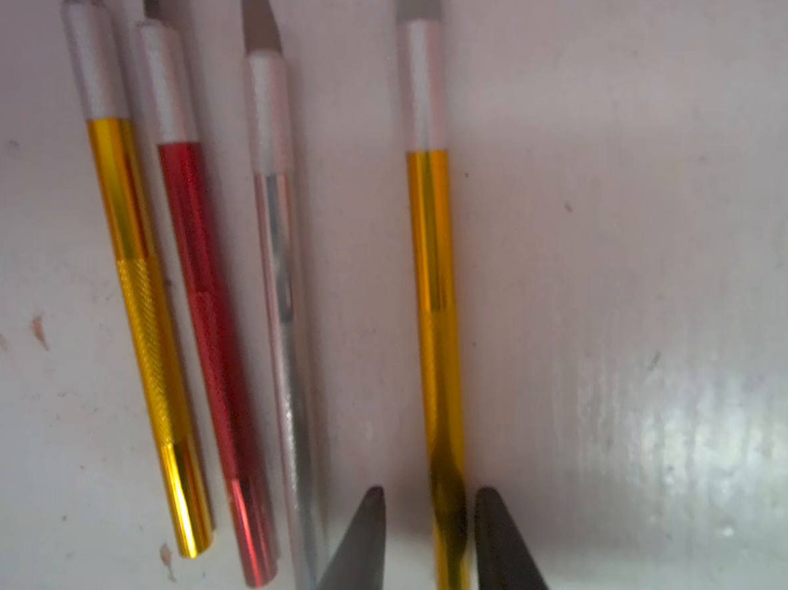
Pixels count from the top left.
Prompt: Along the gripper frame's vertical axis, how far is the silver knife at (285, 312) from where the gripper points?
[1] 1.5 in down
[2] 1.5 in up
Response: 2

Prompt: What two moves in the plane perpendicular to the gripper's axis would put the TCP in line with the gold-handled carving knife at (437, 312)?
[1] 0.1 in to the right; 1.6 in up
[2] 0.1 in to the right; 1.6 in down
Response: 1

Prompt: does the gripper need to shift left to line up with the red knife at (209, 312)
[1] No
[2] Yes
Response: 2

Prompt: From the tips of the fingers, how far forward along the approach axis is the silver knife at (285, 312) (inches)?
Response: 0.6 in

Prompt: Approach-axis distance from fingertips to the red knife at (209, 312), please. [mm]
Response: 17 mm

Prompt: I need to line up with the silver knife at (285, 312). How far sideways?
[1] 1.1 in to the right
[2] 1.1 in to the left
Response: 2

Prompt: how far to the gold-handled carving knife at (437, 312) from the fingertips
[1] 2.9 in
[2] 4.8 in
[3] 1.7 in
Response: 3

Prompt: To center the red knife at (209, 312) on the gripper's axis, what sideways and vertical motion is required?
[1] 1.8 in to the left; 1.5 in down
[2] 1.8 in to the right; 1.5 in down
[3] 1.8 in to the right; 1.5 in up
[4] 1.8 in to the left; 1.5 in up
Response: 4

